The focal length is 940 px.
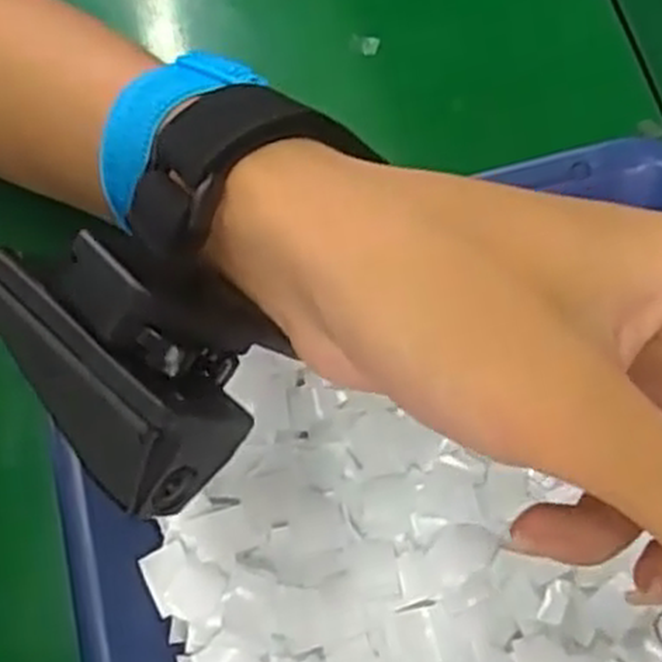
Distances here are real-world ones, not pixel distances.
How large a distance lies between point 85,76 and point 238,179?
0.310ft

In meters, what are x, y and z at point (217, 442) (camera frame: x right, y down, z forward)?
(-0.024, 0.024, 0.207)

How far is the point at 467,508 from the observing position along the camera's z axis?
0.320 metres

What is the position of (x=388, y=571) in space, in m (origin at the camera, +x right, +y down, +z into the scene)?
(0.020, 0.079, 0.315)

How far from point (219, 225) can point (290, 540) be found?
14.9cm

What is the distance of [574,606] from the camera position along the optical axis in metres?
0.313

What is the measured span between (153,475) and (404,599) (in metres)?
0.142

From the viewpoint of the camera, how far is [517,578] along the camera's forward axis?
1.025 feet

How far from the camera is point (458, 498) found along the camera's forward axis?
322 mm

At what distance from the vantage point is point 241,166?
0.649ft

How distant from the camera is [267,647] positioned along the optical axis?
309mm

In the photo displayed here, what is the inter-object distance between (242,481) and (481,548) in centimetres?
8.4

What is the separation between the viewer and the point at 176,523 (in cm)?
32.1

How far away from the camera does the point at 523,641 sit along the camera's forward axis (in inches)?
12.08

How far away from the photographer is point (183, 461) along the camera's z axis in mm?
202

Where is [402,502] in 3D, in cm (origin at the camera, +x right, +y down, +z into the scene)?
(2.5, 5.8, 32.3)

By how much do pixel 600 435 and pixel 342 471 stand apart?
18.5 cm
